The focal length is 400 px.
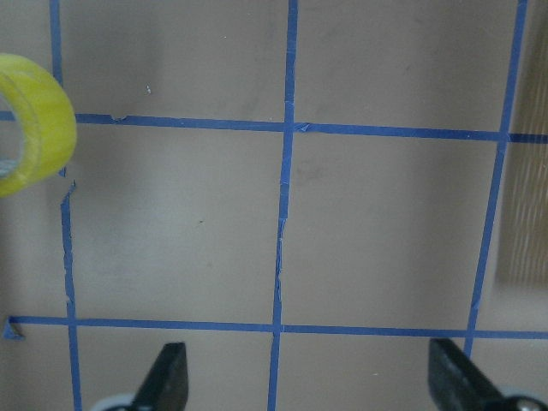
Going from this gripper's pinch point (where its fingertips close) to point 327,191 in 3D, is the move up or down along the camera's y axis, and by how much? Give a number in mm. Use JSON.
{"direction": "up", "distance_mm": 75}

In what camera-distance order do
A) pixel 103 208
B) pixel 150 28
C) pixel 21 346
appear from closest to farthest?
pixel 150 28
pixel 103 208
pixel 21 346

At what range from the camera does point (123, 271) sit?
461mm

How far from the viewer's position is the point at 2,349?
47.8 cm

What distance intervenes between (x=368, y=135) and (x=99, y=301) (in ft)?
1.194

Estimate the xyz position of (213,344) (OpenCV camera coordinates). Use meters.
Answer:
(-0.075, 0.168, 0.485)

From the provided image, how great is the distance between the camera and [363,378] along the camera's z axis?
501mm

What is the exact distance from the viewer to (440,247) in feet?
1.521

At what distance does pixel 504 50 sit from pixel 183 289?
1.444 ft

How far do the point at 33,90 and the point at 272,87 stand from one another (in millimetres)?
221

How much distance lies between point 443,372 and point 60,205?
431 millimetres

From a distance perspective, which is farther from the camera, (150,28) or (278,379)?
(278,379)

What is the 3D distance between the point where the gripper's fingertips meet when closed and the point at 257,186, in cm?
29.6

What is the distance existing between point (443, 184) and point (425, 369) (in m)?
0.236

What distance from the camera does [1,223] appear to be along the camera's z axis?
445 millimetres

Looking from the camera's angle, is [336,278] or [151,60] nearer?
[151,60]

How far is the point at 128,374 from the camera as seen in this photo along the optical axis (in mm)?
491

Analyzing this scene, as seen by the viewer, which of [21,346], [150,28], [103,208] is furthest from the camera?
[21,346]

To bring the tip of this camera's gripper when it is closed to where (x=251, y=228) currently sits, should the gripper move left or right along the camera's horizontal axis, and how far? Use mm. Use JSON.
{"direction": "left", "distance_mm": 39}

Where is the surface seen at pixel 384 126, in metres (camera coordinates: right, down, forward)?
(0.118, -0.088, 0.432)

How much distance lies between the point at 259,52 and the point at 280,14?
4.3 cm

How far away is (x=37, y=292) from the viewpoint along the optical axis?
0.464 m

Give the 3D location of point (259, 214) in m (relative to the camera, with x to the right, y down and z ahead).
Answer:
(-0.017, 0.009, 0.450)

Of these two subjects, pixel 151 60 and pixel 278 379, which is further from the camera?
pixel 278 379

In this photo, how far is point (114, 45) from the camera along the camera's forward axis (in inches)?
16.06

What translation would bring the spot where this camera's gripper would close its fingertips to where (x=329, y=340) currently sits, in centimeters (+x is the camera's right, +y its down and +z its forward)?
(5.4, 10.6, 32.8)

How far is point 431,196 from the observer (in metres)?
0.450
